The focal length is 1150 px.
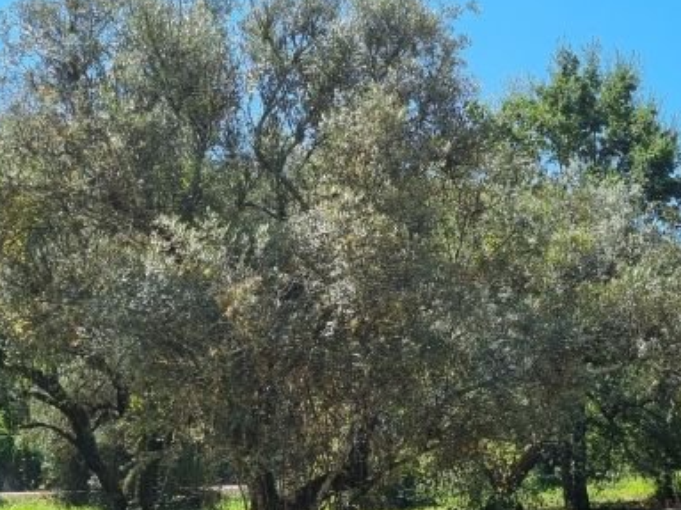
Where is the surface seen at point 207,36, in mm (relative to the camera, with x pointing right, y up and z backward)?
(-1292, 2138, -11435)

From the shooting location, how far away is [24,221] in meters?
11.4

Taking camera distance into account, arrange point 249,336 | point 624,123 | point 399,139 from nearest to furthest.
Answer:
point 249,336
point 399,139
point 624,123

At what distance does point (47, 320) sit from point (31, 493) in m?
44.0

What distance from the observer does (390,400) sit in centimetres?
913

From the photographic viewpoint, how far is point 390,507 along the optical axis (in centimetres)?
1207

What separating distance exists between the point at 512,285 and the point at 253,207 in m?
2.82

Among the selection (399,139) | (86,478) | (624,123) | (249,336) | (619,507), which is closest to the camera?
(249,336)

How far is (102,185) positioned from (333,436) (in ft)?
11.4

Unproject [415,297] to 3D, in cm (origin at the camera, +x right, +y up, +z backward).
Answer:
(59, -34, -902)

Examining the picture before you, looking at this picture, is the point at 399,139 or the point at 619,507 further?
the point at 619,507

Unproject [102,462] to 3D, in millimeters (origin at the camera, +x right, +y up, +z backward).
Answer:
(-3379, -2970, -16577)

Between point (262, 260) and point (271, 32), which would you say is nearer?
point (262, 260)

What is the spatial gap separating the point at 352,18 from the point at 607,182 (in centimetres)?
1618

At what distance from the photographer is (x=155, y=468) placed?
14967mm

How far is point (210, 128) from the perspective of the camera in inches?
457

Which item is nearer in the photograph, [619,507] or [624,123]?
[619,507]

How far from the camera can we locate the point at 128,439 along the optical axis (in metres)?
11.2

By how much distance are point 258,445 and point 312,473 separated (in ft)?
2.03

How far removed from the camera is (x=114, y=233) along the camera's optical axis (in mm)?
10825

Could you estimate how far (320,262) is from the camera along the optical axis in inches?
360

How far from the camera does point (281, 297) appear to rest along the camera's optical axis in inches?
365

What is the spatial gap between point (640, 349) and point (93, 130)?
12.8 meters
